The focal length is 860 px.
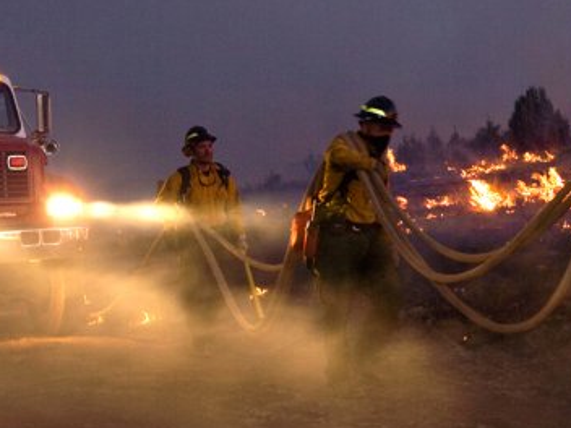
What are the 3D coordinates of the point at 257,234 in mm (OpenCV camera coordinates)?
(-773, 558, 23926)

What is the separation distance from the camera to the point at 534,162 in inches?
1270

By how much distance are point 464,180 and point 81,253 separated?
22.8m

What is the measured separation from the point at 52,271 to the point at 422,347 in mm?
4039

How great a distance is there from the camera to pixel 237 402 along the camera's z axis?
585 centimetres

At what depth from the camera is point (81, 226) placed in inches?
371

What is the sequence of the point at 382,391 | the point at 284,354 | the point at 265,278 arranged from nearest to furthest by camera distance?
the point at 382,391
the point at 284,354
the point at 265,278

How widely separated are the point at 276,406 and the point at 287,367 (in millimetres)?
1589

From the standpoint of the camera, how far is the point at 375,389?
616 cm

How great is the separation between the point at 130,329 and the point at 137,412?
519 cm

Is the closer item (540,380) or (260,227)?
(540,380)

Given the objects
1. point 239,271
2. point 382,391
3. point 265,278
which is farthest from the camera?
point 265,278

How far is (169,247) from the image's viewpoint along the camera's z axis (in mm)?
9139

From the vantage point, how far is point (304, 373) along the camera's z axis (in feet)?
22.8

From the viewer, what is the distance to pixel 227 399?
5.95 metres

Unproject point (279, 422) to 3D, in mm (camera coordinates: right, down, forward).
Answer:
(-31, 1272, 5308)

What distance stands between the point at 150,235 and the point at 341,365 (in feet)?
84.3

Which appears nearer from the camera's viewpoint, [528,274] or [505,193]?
[528,274]

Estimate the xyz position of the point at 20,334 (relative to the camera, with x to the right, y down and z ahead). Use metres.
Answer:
(-2.91, 1.33, 9.77)

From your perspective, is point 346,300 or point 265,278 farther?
point 265,278

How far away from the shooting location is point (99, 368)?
7.08 metres

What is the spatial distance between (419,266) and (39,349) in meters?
4.12

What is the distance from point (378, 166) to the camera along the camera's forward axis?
6.57 metres
